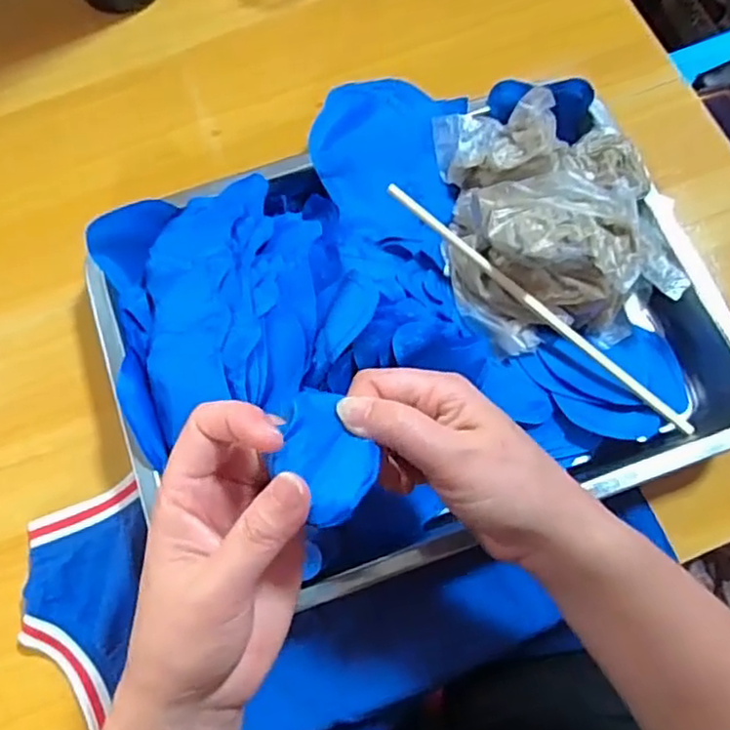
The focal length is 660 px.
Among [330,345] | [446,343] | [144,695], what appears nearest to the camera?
[144,695]

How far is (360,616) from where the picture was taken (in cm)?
38.5

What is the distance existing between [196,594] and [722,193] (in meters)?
0.476

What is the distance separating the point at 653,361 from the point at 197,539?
1.020 ft

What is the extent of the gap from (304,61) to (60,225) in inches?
9.19

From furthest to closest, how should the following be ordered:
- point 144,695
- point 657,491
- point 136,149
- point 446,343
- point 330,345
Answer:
point 136,149
point 657,491
point 446,343
point 330,345
point 144,695

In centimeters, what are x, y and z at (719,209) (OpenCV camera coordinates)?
(26.6, -11.7, 50.4)

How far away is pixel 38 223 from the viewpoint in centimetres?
47.1

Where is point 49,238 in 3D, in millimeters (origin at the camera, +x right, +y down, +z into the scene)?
(-225, -90, 467)

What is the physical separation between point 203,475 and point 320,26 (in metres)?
0.438

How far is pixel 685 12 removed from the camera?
1.271m

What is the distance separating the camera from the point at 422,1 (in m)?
0.574

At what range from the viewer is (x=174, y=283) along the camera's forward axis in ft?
1.322

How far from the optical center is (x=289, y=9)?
0.548 m

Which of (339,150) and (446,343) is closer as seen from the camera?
(446,343)

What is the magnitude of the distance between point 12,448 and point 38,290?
0.365ft

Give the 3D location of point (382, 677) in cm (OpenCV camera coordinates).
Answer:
(0.9, 17.9, 37.9)

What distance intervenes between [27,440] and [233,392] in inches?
6.62

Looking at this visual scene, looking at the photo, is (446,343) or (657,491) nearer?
(446,343)

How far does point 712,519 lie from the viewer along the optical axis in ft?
1.352

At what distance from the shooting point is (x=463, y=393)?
28.8cm

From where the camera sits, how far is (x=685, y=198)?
512 mm

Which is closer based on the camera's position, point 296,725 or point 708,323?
point 296,725
